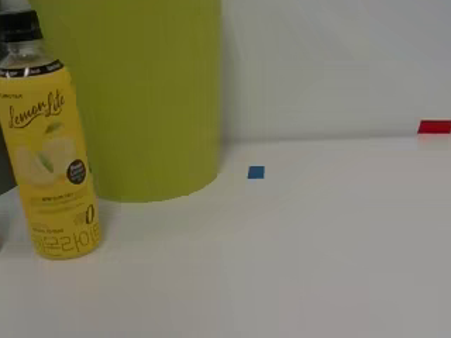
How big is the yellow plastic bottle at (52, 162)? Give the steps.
Physical size: about 20.4 cm
Opposite edges: (11, 11), (77, 255)
Size in the image = sqrt((77 - 11)^2 + (255 - 11)^2) = 253 px
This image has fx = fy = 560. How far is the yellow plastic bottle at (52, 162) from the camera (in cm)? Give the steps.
Depth = focal length * physical size / size in the image = 560 * 20.4 / 253 = 45.2 cm
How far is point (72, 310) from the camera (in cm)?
42.8
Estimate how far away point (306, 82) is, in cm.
71.2
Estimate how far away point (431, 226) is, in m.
0.523
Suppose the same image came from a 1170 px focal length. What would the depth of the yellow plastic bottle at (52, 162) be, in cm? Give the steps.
Depth = focal length * physical size / size in the image = 1170 * 20.4 / 253 = 94.3 cm
